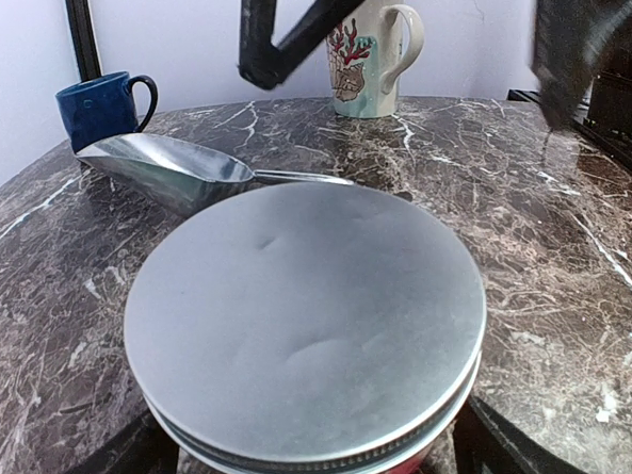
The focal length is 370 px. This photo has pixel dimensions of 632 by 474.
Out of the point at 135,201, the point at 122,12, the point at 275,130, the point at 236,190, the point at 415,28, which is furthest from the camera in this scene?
the point at 122,12

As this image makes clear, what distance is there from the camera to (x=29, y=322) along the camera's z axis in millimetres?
158

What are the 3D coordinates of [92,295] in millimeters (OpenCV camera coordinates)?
(-124, 33, 175)

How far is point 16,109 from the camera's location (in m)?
0.381

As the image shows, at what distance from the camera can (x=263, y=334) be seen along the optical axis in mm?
67

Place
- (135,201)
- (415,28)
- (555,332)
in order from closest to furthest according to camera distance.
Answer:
(555,332) < (135,201) < (415,28)

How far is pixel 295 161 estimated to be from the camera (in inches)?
11.81

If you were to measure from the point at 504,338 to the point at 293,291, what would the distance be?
0.368 feet

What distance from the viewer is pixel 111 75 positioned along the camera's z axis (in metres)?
0.362

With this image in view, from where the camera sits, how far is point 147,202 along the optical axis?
10.18 inches

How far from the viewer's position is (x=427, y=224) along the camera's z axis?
0.088 metres

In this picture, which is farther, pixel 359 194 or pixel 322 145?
pixel 322 145

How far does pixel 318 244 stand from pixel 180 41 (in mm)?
576

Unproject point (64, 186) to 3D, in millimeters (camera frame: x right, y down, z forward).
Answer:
(-253, -50, 307)

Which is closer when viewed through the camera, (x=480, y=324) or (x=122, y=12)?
(x=480, y=324)

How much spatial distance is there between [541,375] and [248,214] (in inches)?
5.03

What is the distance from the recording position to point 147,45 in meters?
0.516

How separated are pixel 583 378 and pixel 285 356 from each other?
132 mm

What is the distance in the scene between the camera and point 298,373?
0.060m

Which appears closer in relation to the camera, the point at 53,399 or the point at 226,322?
the point at 226,322

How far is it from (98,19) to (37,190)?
39.0cm

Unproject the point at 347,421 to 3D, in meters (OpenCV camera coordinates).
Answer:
(0.005, 0.029, 0.053)

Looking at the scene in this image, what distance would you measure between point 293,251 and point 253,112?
393 millimetres
